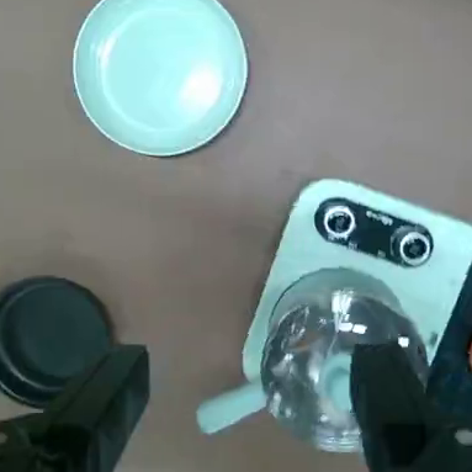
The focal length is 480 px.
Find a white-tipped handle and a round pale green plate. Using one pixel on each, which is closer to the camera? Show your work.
White-tipped handle: at (223, 410), depth ≈ 48.3 cm
Round pale green plate: at (160, 53), depth ≈ 55.3 cm
Comparison: 48.3 < 55.3
Closer: white-tipped handle
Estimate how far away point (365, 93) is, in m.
0.56
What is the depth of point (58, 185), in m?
0.57
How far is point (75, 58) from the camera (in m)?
0.54
